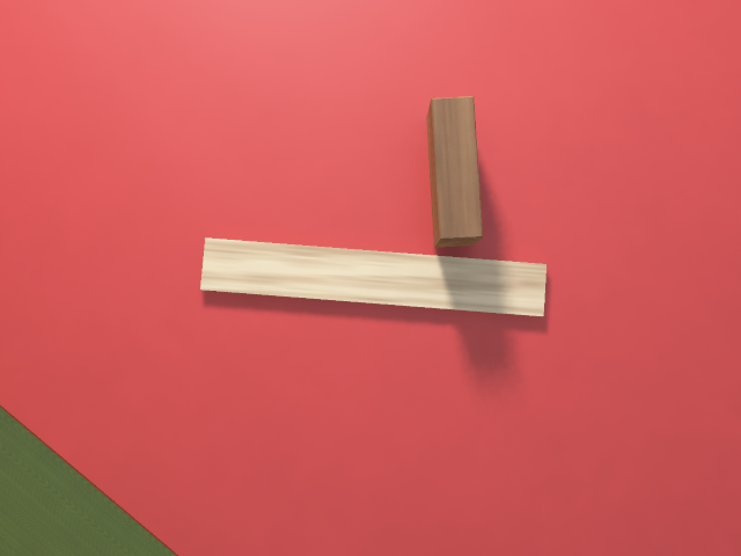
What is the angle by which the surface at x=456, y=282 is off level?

About 0°

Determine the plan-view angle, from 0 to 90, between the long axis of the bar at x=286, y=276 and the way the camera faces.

About 83°

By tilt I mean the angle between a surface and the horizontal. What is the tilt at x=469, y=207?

About 0°

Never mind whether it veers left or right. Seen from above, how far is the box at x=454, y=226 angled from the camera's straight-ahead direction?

About 0°

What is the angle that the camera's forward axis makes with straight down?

About 4°

